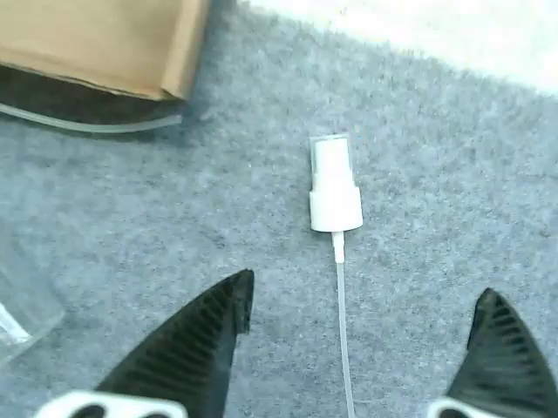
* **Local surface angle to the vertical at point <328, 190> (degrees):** 51°
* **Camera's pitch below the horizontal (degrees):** 78°
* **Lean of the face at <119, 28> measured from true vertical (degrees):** 87°
